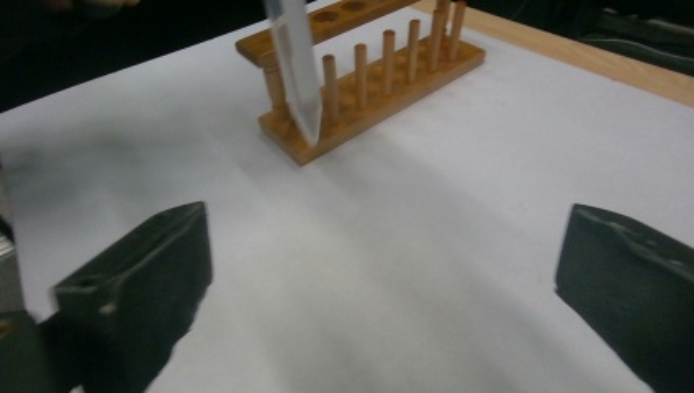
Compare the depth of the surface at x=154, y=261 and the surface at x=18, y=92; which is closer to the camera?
surface at x=154, y=261
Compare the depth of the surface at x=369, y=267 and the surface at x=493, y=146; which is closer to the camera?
surface at x=369, y=267
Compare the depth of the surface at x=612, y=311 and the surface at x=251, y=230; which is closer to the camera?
surface at x=612, y=311
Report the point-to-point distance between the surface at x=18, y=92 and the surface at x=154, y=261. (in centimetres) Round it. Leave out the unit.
53
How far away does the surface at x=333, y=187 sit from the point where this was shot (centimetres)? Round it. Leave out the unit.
28
